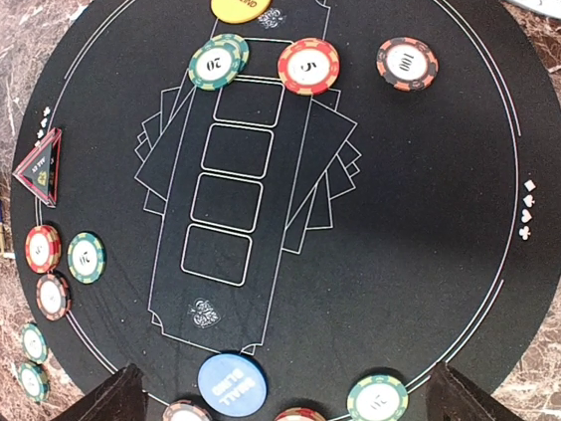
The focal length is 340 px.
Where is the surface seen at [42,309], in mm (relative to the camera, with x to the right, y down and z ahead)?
(-208, 84, 238)

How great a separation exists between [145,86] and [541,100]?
30.3cm

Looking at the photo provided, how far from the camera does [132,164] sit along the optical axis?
0.239 metres

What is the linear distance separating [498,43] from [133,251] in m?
0.315

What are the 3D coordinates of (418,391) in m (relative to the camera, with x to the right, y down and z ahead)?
(0.091, 0.119, 0.190)

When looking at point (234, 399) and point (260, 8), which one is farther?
point (260, 8)

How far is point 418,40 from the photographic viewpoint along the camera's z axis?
0.210 metres

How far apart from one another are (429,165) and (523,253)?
0.293 feet

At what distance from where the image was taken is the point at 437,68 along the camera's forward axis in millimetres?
194

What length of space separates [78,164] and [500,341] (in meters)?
0.347

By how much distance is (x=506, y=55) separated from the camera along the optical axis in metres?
0.198

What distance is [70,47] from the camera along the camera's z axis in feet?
0.877

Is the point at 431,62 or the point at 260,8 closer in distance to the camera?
the point at 431,62

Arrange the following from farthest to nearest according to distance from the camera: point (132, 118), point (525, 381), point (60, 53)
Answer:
point (60, 53) → point (132, 118) → point (525, 381)

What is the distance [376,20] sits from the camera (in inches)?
8.54

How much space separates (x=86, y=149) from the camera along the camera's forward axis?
0.249 metres

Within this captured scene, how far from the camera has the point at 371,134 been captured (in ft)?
0.693

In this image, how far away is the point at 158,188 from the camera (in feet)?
0.766

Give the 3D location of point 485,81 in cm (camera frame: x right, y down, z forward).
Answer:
(14.5, -9.3, 20.0)

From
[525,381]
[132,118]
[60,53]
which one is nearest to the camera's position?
[525,381]

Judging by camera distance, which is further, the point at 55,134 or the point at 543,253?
the point at 55,134

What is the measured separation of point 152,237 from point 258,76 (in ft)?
0.447

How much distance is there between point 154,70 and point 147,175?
8.7cm
